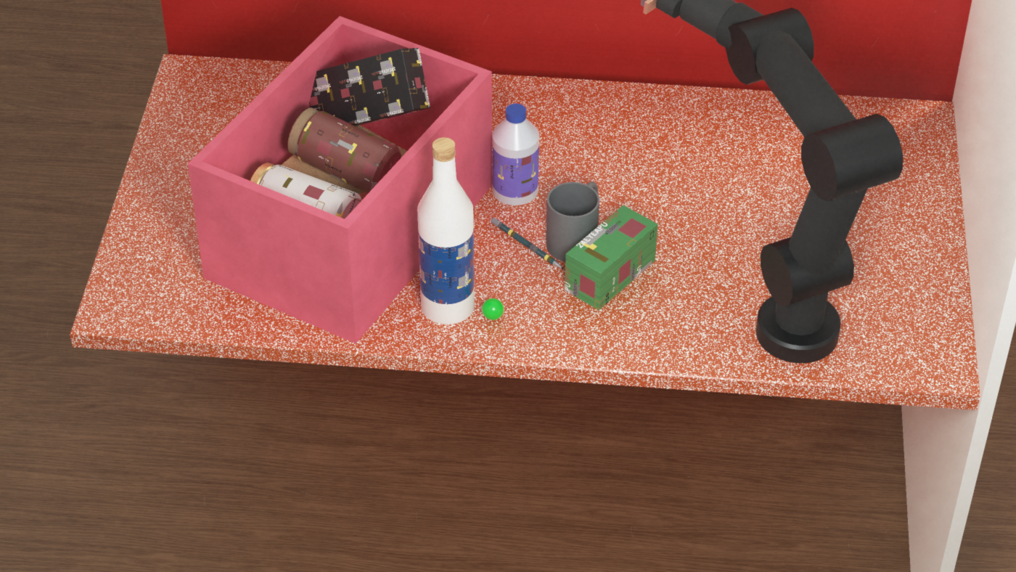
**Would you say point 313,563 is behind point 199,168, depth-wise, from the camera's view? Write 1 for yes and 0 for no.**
1

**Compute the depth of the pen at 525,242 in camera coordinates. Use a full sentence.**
The z-distance from the camera to the pen at 525,242 is 3.06 metres.

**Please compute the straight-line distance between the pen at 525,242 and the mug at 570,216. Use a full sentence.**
The distance from the pen at 525,242 to the mug at 570,216 is 0.11 metres.

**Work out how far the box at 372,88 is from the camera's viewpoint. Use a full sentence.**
The box at 372,88 sits 3.01 metres from the camera.

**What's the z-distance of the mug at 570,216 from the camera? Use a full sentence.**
The mug at 570,216 appears at a camera distance of 2.98 metres.

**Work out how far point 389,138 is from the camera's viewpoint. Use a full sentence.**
Seen from the camera, point 389,138 lies at a depth of 3.19 metres.

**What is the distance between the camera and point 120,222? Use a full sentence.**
The camera sees point 120,222 at a depth of 3.10 metres.

